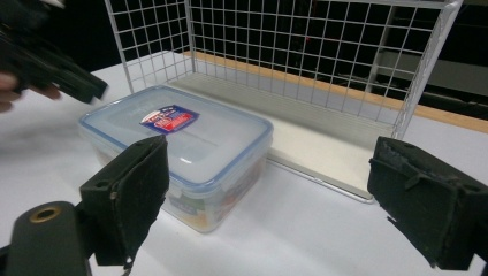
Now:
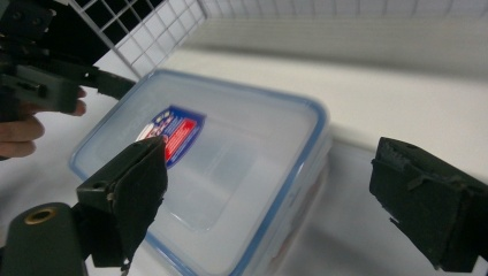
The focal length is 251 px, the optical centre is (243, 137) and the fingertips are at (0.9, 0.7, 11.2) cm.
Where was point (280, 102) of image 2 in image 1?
[246, 118]
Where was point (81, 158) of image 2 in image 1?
[92, 118]
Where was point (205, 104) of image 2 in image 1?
[199, 109]
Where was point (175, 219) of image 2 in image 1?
[174, 156]
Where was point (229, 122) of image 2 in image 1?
[214, 120]
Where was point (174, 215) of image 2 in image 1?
[172, 156]
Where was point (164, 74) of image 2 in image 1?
[167, 89]
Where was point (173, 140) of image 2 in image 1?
[175, 121]
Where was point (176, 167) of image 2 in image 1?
[177, 134]
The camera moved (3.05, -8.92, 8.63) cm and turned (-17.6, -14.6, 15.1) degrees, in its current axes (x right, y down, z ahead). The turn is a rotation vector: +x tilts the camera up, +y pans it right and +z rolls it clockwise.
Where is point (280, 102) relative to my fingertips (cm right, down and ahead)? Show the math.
Match in image 1: (246, 118)
Lens distortion: small
Without the rotation = (246, 118) rotated by (17.6, 14.6, -15.1) degrees = (297, 25)
Parallax in y = 25 - 102 = -77 px
Pixels from centre = 25 - 137 = -112 px
Depth = (focal length * move down - pixels from centre * move ahead) / parallax = (251 * (-8.92) - (-112) * 8.63) / (-77) = (-2238.92 - (-966.56)) / (-77) = -1272.36 / (-77) = 16.5 cm
Right of the camera = (x - centre x) * depth / focal length = (280 - 243) * 16.5 / 251 = 2.4 cm
Down from the camera = (y - centre y) * depth / focal length = (102 - 137) * 16.5 / 251 = -2.3 cm
From the fingertips = (right, down, depth) - fingertips = (2.4, -2.3, 16.5) - (0.9, 0.7, 11.2) = (1.5, -3.0, 5.3) cm
Between the fingers? no
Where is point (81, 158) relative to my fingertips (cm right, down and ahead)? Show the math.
Match in image 1: (92, 118)
Lens distortion: small
Without the rotation = (92, 118) rotated by (17.6, 14.6, -15.1) degrees = (154, 74)
Parallax in y = 74 - 158 = -84 px
Pixels from centre = 74 - 137 = -63 px
Depth = (focal length * move down - pixels from centre * move ahead) / parallax = (251 * (-8.92) - (-63) * 8.63) / (-84) = (-2238.92 - (-543.69)) / (-84) = -1695.23 / (-84) = 20.2 cm
Right of the camera ~ -13.2 cm
Down from the camera ~ 1.7 cm
From the fingertips = (right, down, depth) - fingertips = (-13.2, 1.7, 20.2) - (0.9, 0.7, 11.2) = (-14.1, 1.0, 9.0) cm
Between the fingers? no
